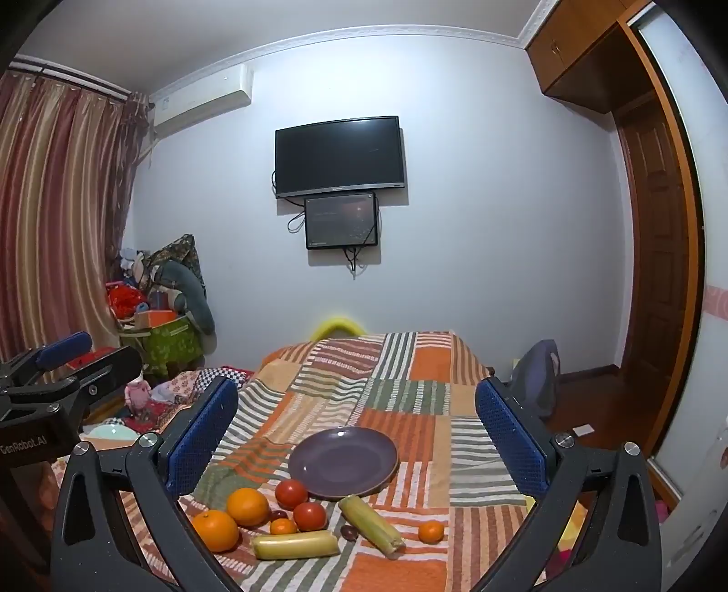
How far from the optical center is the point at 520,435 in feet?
0.241

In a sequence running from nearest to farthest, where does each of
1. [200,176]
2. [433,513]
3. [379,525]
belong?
1. [379,525]
2. [433,513]
3. [200,176]

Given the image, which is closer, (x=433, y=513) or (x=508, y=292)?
(x=433, y=513)

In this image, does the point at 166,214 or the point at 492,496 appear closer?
the point at 492,496

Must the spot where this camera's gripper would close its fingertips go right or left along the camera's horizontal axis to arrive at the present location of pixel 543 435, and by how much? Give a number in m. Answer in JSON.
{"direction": "right", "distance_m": 0.059}

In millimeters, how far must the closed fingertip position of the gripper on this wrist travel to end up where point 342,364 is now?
683

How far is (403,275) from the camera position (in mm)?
1543

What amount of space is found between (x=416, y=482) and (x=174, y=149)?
235.8cm

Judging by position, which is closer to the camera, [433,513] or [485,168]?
[433,513]

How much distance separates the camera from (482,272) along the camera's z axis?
1.484 metres

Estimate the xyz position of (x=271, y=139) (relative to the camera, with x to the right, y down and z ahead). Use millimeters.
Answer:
(-523, -1003, 1479)

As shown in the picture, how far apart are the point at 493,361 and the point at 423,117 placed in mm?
1530

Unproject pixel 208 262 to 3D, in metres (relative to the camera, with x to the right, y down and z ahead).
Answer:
(-0.971, -0.256, 1.665)

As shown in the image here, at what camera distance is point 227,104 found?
1420 mm

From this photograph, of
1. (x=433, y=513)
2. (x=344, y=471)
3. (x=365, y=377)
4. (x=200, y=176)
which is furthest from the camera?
(x=200, y=176)

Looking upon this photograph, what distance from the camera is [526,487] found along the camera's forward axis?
6.3 centimetres

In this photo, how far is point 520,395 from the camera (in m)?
1.328

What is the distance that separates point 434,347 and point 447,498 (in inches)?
21.99

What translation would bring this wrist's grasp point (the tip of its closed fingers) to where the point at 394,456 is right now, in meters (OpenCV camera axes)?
(0.065, 0.231, 0.301)

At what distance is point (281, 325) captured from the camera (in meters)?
1.682

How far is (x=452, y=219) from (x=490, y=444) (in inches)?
50.12

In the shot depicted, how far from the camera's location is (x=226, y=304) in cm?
170.2

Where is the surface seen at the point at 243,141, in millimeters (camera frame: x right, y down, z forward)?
(-723, -1033, 1497)

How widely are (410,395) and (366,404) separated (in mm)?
111

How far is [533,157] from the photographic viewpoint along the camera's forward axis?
1308mm

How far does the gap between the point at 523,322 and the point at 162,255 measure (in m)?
2.336

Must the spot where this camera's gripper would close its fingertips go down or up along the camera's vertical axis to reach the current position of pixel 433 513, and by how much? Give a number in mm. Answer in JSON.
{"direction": "down", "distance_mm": 267}
